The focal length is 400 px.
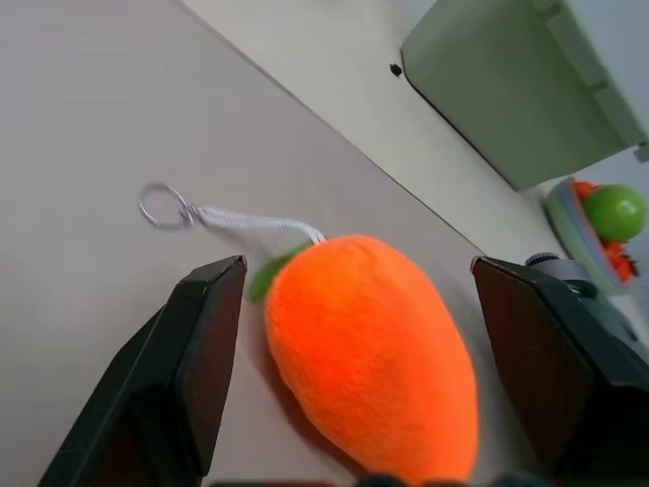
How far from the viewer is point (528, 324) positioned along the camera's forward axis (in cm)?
7.6

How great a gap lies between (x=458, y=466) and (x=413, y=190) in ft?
0.635

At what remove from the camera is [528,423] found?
7.5 centimetres

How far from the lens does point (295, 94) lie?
0.785ft

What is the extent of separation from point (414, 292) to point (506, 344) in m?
0.044

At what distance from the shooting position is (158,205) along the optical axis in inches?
5.23

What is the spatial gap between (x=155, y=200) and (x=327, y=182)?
98mm

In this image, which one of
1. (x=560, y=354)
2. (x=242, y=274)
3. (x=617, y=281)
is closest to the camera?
(x=560, y=354)

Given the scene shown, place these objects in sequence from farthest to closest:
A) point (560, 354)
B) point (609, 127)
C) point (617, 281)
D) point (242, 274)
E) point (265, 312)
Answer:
point (617, 281)
point (609, 127)
point (265, 312)
point (242, 274)
point (560, 354)

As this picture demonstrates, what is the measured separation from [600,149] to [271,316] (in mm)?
420

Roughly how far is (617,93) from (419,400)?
14.81 inches

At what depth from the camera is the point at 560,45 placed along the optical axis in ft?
1.117

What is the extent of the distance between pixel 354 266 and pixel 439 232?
171 mm

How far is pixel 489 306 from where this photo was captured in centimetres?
9.5

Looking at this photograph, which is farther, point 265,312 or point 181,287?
point 265,312

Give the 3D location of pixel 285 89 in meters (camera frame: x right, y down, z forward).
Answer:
(-0.023, -0.091, 0.234)

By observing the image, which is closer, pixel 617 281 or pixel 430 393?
pixel 430 393

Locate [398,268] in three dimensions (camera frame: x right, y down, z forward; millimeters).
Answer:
(24, 8, 130)

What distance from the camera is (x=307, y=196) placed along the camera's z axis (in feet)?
0.625

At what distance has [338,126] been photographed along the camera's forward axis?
0.837ft

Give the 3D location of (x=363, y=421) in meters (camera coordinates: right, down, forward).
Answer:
(0.011, 0.051, 0.116)

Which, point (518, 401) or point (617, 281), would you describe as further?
point (617, 281)

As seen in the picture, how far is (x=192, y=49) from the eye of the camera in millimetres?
195
